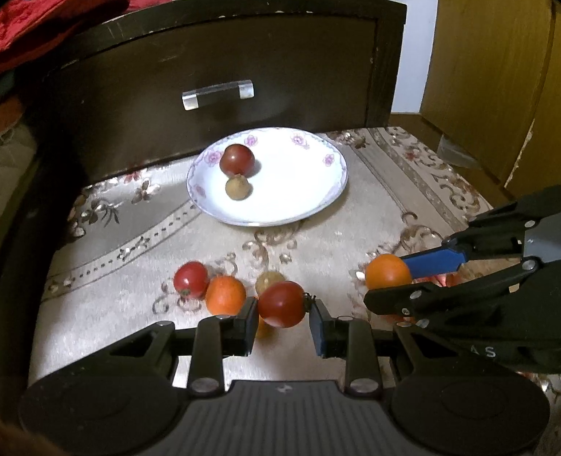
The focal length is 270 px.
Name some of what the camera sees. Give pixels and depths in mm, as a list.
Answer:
- red tomato (282,304): 137 mm

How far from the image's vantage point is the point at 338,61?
1.042ft

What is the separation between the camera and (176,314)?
8.46 inches

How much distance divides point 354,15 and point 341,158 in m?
0.21

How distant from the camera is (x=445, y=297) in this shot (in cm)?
10.9

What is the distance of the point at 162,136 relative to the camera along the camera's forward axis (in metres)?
0.33

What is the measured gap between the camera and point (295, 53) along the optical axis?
0.979ft

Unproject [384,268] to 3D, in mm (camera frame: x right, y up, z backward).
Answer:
(69, -26, -168)

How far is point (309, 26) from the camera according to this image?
10.74 inches

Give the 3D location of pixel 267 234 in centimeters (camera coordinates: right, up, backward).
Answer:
(-1.3, -0.6, -27.6)

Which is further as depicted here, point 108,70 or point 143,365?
point 108,70

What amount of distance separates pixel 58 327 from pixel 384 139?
0.50 metres

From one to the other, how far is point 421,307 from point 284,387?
9.9 centimetres

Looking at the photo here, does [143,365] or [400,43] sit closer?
[143,365]

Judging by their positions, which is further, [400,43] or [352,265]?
[400,43]

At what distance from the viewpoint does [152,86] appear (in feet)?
0.91

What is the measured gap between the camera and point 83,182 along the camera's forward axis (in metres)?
0.33

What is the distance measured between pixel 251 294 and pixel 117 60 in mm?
313
